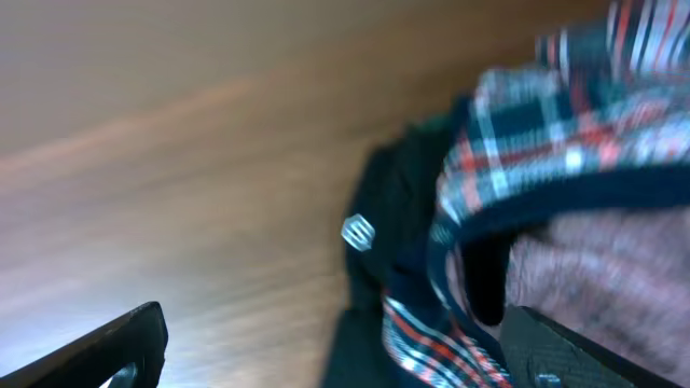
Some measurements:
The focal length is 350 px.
> How far from the camera would you say the plaid cloth at [578, 114] is? I need it in inches.
6.0 inches, roughly.
> left or right for the plaid cloth at [578, 114]
Right!
> need the TCP aimed at the plaid cloth at [578, 114], camera frame up or down?
Needs to go up.
